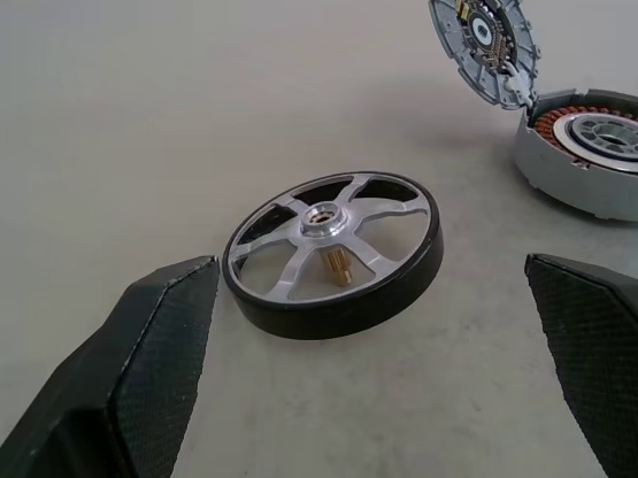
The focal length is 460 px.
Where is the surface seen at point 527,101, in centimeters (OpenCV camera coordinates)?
(9.6, -6.3, 20.7)

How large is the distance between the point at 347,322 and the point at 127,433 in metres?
0.068

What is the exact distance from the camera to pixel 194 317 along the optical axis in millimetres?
86

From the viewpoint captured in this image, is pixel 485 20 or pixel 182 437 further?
pixel 485 20

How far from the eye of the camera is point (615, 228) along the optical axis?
0.605ft

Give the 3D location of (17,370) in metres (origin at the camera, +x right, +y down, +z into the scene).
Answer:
(-0.091, 0.040, 0.137)

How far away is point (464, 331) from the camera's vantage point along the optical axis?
147 mm

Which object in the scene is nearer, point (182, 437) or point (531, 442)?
point (182, 437)

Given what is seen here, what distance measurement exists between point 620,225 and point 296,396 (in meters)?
0.150

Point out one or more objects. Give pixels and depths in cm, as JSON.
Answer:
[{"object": "wheel", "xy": [333, 254], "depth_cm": 14.9}]

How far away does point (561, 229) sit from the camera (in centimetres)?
18.5

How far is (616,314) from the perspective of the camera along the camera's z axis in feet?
0.233

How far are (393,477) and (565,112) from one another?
0.187m

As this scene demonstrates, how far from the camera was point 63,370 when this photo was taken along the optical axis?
2.47 inches

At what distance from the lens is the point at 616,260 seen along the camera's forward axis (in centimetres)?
17.2

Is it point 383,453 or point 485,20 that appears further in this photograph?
point 485,20

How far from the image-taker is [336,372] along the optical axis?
137 mm

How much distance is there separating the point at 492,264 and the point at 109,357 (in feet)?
0.469
